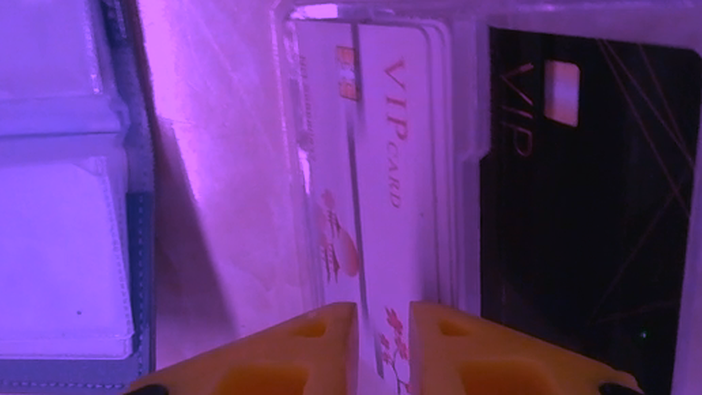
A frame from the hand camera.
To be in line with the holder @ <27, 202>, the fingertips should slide 3.9 inches to the left.
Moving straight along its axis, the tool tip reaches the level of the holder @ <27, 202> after 2.2 inches.
